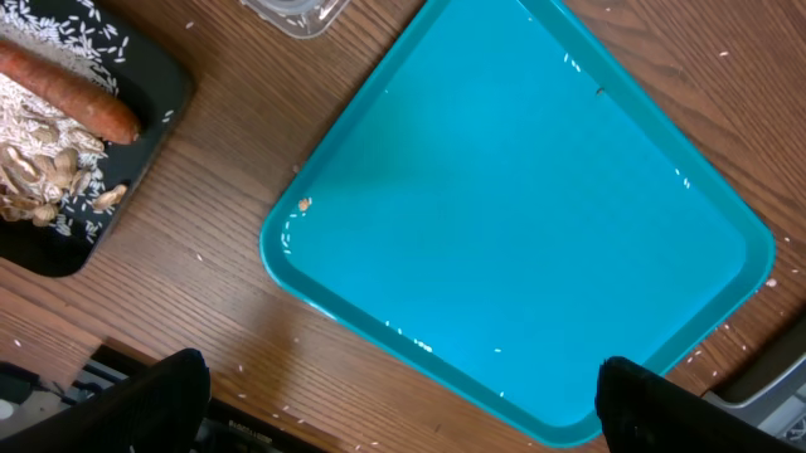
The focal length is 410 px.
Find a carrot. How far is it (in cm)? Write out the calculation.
Pixel: (71, 93)
Edge pixels: (56, 107), (77, 76)
Size in the image = sqrt((77 - 56)^2 + (107 - 76)^2) = 37 px
True size: about 2.4 cm
Distance from the camera = focal length * true size / size in the image = 410 * 2.4 / 37 = 26.6 cm
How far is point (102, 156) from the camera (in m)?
0.293
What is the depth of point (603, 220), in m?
0.368
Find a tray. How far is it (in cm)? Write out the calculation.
Pixel: (508, 225)
Edge pixels: (419, 371), (637, 86)
Size in the image = sqrt((637 - 419)^2 + (371 - 86)^2) = 359 px
True size: about 30.5 cm
Distance from the camera = focal length * true size / size in the image = 410 * 30.5 / 359 = 34.8 cm
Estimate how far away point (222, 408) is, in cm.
38.6
